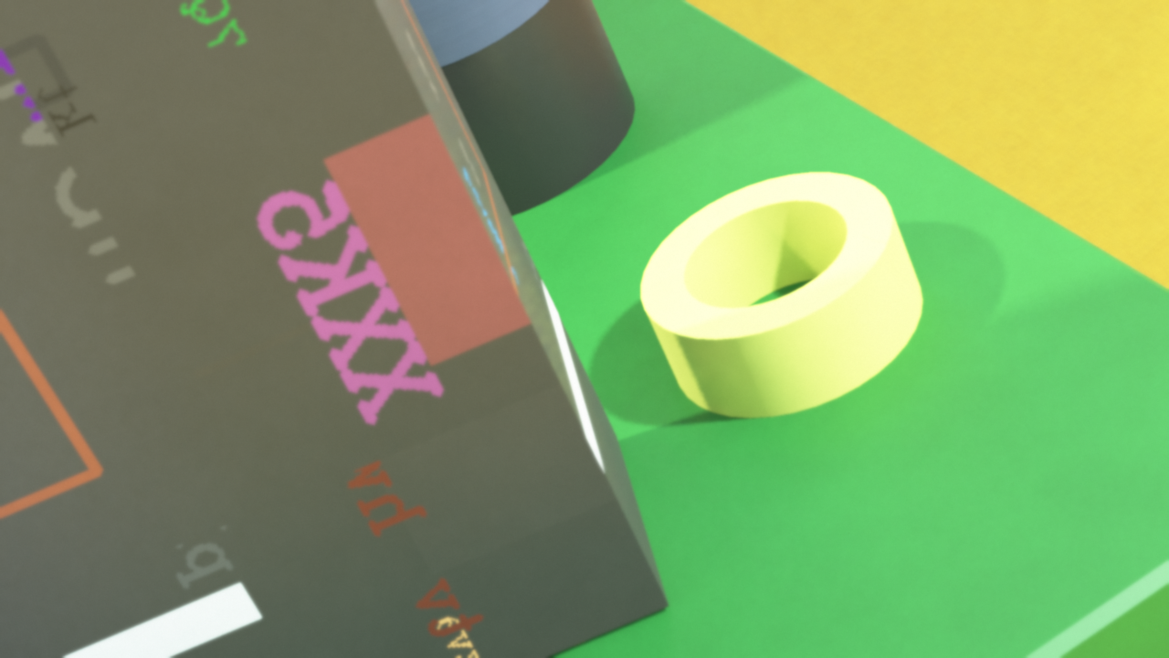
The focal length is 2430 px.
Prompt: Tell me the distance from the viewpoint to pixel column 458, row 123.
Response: about 15.7 in

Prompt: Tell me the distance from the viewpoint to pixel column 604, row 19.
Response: about 23.3 in

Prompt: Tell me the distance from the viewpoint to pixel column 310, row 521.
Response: about 15.3 in

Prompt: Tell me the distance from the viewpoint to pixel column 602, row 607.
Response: about 16.1 in

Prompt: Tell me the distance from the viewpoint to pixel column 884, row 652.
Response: about 15.1 in

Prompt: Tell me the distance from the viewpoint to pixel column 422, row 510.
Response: about 15.4 in

